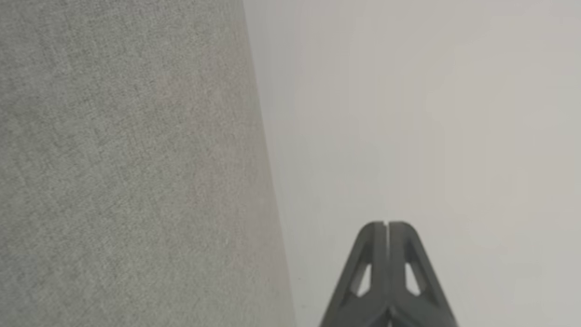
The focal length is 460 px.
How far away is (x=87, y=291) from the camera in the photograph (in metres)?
0.208

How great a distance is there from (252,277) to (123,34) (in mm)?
226

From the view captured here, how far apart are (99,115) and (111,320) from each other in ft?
0.298

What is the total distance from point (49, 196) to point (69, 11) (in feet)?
0.243

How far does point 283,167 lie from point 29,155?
541 millimetres

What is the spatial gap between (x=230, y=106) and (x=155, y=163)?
11.3 centimetres

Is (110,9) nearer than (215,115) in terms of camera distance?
Yes

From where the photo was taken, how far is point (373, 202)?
0.677 m

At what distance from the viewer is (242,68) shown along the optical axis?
0.394 m

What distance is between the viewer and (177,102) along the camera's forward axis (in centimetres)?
27.8

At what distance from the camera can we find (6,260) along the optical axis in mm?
176

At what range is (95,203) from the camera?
0.702ft

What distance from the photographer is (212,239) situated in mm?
317

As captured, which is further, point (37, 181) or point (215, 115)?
point (215, 115)

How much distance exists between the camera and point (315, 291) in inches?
31.18

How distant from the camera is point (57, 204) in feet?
0.640

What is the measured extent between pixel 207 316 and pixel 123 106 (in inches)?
5.86

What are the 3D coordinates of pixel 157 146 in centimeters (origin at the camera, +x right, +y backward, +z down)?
(-6.7, -25.7, -0.9)

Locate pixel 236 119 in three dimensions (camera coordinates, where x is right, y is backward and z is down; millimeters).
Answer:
(-40, -368, -35)

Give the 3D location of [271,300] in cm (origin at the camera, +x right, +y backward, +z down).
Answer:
(-1.6, -44.4, 12.8)
